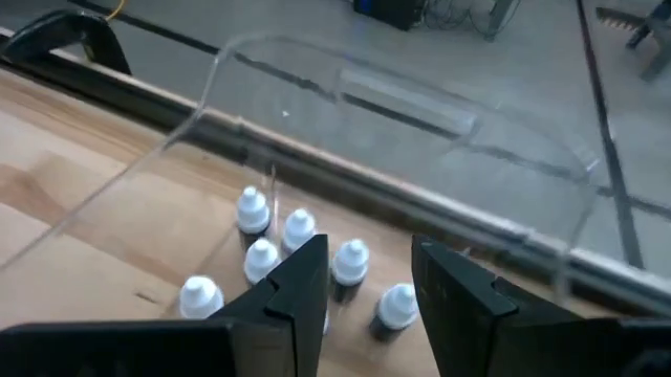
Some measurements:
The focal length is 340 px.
(1) Which way should I push the white-capped dropper bottle located at x=262, y=258 to get it farther from the small bottle located at x=394, y=317: left or right, from the camera's view?
Solution: left
(2) If only the gripper can be moved, which way, right or left, should it go in the camera image to line up with the white-capped dropper bottle located at x=262, y=258?
Solution: left
